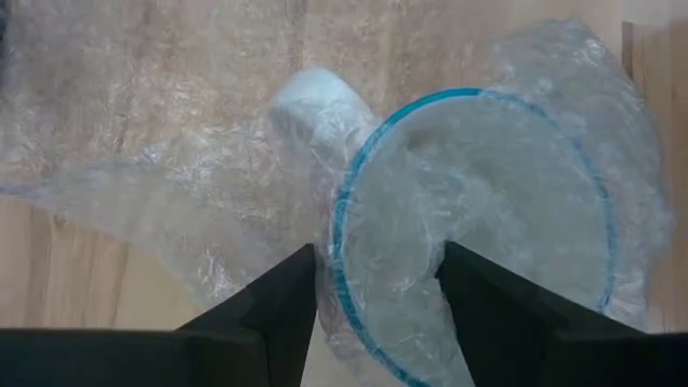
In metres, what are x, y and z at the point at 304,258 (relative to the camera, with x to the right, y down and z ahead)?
(-0.010, 0.016, 0.090)

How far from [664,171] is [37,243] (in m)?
0.395

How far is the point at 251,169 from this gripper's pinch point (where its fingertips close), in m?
0.107

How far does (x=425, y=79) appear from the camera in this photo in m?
0.218

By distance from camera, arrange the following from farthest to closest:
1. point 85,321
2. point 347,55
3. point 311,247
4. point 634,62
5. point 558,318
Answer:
point 634,62 > point 347,55 > point 85,321 > point 311,247 > point 558,318

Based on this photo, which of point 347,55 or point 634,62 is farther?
point 634,62

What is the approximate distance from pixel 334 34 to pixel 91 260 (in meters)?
0.178

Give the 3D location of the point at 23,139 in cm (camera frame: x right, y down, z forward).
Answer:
(-15.7, -2.7, 16.8)

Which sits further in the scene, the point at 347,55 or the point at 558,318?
the point at 347,55

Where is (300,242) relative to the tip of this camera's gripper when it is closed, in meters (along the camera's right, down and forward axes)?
(-0.035, 0.007, 0.081)

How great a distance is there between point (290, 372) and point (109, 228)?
0.482ft

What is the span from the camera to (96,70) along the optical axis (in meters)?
0.177

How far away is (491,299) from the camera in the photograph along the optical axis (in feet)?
0.244

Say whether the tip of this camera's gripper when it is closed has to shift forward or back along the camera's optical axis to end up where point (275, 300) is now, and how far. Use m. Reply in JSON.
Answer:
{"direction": "back", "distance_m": 0.042}

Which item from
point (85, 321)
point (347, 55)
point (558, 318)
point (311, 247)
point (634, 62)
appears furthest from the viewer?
point (634, 62)

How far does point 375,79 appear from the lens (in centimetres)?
21.0

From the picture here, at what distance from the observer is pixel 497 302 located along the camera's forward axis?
0.238ft

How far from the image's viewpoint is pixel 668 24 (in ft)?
0.881

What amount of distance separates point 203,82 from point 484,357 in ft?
0.599

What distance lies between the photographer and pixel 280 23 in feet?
0.657

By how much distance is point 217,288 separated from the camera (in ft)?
0.593

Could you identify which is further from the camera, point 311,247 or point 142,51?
point 142,51

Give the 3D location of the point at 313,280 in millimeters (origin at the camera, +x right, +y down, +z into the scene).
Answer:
(-8, 22, 91)

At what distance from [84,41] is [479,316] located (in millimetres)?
219

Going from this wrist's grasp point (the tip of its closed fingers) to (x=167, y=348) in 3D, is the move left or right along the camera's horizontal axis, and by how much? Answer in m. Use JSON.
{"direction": "left", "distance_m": 0.028}

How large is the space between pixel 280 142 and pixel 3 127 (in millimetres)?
132

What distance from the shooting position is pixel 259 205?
0.189m
